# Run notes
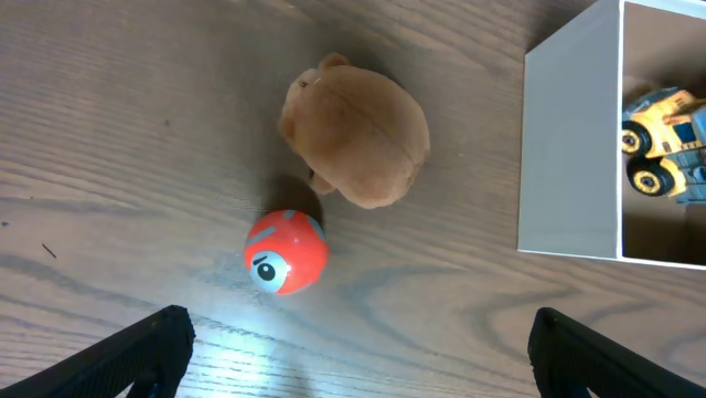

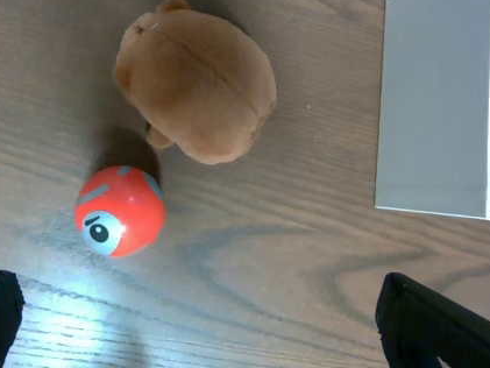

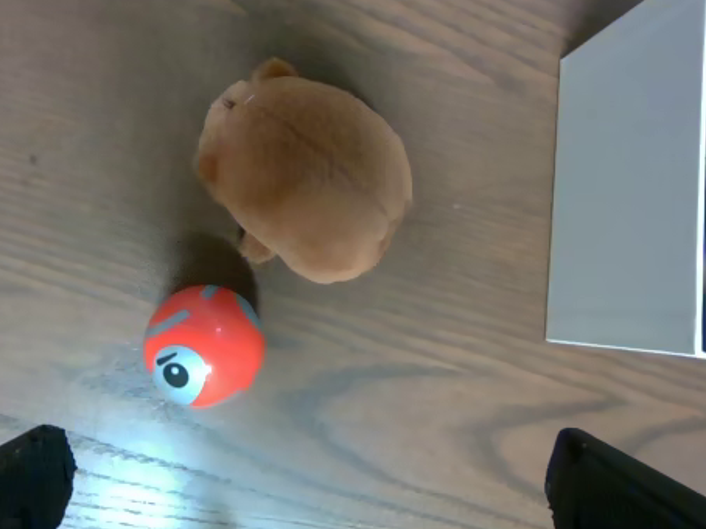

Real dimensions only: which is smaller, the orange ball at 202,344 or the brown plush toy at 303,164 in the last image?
The orange ball.

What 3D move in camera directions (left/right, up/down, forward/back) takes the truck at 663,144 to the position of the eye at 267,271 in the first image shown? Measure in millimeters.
319 mm to the left, then 93 mm down, then 72 mm back.

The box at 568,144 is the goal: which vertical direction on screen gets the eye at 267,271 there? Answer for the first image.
Up.

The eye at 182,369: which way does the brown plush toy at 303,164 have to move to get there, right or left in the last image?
Left.

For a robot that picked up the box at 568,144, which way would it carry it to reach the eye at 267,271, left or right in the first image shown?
Left.

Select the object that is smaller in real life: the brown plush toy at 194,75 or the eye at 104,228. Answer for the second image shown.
The eye.

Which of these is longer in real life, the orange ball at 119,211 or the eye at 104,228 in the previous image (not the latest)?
The orange ball.

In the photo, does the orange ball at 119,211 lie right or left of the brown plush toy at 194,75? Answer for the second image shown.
Left.

